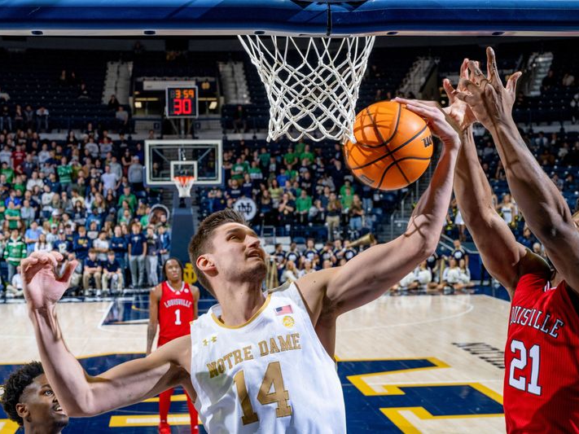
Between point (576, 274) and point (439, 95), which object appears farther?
point (439, 95)

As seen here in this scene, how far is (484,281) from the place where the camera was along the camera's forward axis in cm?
1709

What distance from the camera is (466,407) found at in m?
6.37

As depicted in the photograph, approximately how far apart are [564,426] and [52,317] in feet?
6.16

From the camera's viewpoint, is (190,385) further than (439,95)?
No

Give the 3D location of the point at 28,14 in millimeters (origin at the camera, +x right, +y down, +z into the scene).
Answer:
(-1137, -882, 2901)

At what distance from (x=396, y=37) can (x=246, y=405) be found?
971 inches

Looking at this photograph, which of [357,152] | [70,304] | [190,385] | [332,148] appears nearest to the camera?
[190,385]

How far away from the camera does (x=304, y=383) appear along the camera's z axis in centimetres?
228

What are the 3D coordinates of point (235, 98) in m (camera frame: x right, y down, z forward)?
(-2.08, -4.60, 25.74)

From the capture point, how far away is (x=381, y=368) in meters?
8.09

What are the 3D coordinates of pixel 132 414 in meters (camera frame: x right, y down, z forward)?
(-1.50, 1.88, 6.34)

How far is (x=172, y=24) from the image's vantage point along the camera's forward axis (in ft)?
9.68

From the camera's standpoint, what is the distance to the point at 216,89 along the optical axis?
24842 millimetres

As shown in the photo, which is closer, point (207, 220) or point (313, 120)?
point (207, 220)

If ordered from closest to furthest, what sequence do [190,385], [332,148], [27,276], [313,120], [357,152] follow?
[27,276], [190,385], [357,152], [313,120], [332,148]

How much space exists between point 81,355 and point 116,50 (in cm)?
2034

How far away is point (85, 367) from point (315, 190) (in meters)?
11.7

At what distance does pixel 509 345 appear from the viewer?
2.77m

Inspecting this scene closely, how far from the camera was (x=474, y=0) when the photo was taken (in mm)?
3042

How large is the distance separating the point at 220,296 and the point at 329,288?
443mm

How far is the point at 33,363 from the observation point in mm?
3067

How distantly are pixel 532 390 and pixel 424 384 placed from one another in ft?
15.9
